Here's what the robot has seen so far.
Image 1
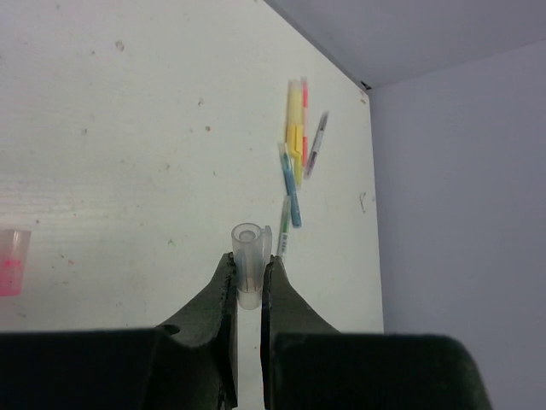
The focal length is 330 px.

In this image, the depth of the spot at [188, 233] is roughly 31.6 cm.
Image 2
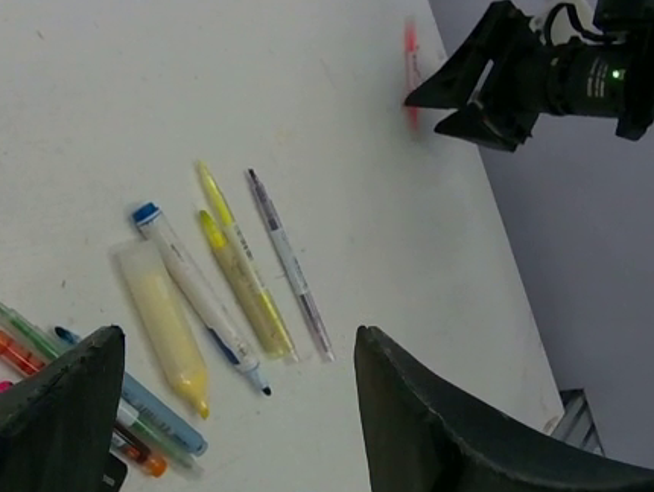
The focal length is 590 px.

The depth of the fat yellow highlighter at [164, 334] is 31.3 cm.
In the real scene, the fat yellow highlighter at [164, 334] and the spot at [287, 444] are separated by 11.9 cm, point to point.
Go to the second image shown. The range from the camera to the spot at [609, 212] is 70.3 cm.
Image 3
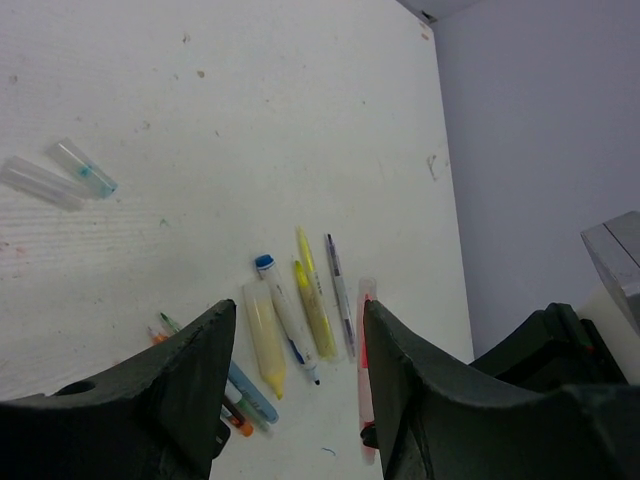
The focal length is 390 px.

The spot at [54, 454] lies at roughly 4.9 cm from the camera.
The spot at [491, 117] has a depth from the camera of 71.6 cm.
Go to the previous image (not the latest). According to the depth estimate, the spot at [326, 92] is 50.5 cm from the camera.
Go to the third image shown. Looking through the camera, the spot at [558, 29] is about 64.2 cm away.
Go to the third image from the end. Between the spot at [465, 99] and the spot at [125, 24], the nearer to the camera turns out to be the spot at [125, 24].
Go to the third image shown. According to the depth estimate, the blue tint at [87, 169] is 22.8 cm from the camera.
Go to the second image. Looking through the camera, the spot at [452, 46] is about 76.1 cm away.
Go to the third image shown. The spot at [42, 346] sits 21.0 cm from the camera.
